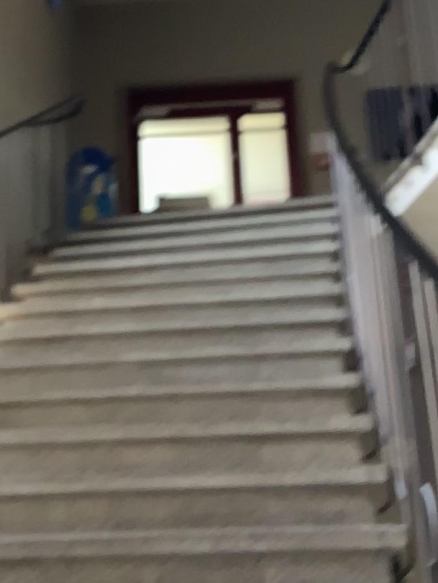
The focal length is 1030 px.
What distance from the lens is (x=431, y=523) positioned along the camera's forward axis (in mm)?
2298

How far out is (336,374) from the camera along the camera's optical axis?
3840mm

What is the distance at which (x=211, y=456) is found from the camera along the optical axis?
3.28m

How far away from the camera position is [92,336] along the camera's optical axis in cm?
435

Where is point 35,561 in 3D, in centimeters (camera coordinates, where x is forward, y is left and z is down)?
(288, 50, 73)

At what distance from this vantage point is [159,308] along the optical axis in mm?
4659

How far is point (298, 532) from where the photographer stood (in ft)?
9.41

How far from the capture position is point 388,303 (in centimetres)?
283

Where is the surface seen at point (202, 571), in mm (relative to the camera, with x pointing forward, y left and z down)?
(2826, 47, 732)

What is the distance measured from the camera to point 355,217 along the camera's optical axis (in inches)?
117

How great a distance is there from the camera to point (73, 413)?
3.61 m
